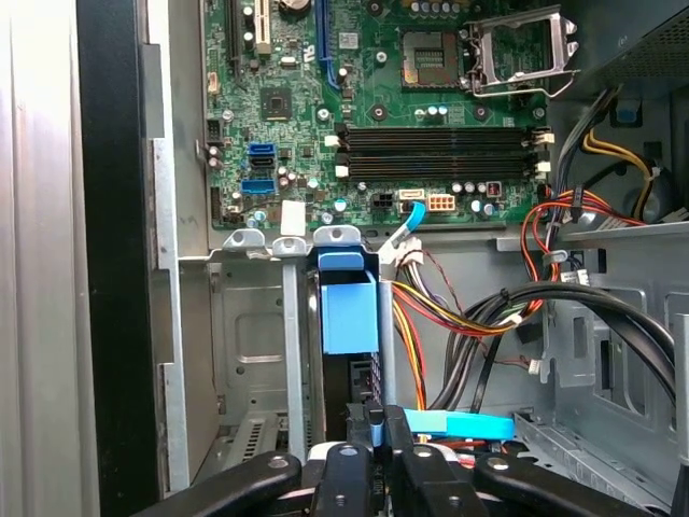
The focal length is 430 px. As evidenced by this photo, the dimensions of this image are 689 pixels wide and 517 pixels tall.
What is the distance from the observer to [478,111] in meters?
0.307

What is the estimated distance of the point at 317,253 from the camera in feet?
0.526

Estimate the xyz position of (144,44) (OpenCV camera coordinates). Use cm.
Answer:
(-6.7, -7.4, 14.2)

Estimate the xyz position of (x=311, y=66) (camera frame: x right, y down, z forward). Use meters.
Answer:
(-0.023, -0.139, 0.299)

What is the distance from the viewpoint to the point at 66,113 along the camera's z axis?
0.991 feet

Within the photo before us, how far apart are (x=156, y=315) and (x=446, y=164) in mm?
226

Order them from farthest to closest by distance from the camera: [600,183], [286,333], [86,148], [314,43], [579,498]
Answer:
[600,183] > [314,43] > [286,333] > [86,148] > [579,498]

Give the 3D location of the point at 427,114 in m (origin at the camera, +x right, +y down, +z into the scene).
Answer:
(0.059, -0.106, 0.302)

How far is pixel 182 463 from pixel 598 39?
1.069ft

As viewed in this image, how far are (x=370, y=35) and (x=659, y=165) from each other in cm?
24.2

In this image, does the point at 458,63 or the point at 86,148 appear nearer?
the point at 86,148

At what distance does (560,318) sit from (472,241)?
8.2 cm

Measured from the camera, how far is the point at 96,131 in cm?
13.6

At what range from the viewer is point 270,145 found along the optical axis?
0.955ft

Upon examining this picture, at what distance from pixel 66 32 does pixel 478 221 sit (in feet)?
1.071

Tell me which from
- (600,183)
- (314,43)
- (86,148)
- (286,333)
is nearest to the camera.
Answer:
(86,148)

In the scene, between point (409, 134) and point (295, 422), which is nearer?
point (295, 422)

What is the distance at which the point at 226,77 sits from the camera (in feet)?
0.962

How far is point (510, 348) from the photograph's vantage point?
0.328 meters

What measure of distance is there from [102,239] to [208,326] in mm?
170

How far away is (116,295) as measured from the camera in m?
0.136

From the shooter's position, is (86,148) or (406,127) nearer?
(86,148)

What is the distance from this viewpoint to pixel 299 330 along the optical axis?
167mm
